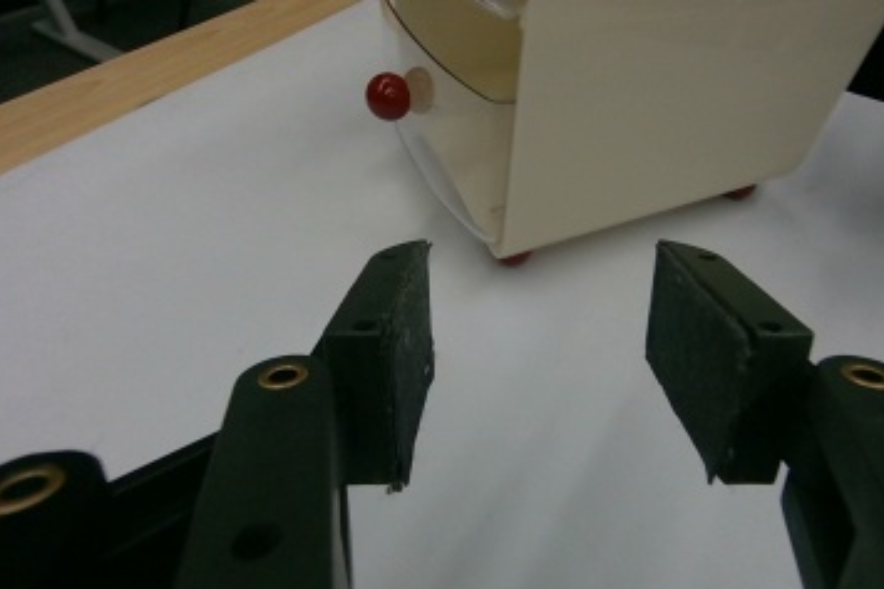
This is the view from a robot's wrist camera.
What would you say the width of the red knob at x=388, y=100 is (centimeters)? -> To fit around the red knob at x=388, y=100, the fingers should spread 1.6 centimeters.
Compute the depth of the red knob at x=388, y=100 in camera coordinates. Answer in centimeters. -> The camera sees the red knob at x=388, y=100 at a depth of 20.8 centimeters.
